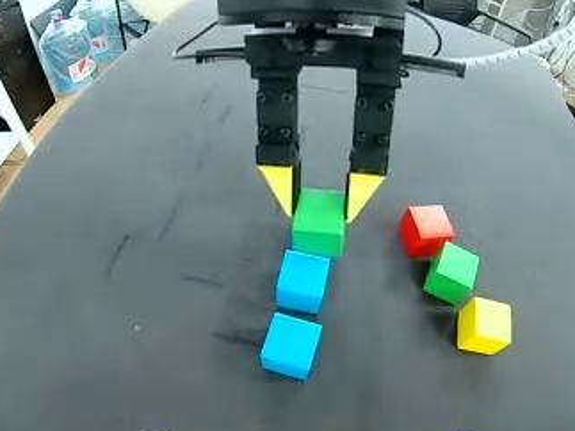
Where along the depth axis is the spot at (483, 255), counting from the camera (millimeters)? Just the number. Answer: 292
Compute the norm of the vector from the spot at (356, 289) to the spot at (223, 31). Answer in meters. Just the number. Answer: 0.453
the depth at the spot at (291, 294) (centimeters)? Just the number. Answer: 23.6
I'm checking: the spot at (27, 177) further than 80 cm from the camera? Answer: No.
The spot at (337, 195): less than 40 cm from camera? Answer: Yes.
